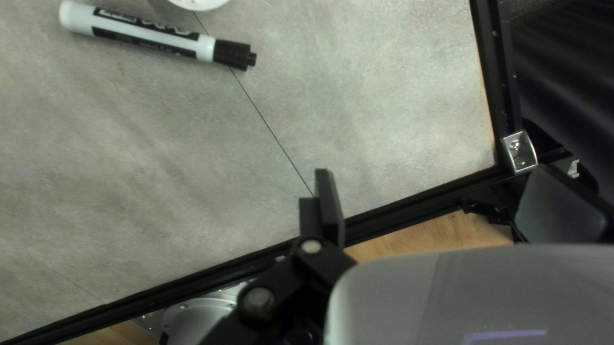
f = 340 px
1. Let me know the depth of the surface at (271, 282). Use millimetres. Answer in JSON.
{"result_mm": 100}
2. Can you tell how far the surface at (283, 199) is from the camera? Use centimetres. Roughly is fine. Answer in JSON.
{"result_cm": 31}
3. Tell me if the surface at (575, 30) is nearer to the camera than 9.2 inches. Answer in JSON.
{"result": false}
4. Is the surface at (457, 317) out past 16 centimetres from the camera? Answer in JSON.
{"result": false}
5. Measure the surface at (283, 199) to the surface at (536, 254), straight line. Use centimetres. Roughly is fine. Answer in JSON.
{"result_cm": 24}
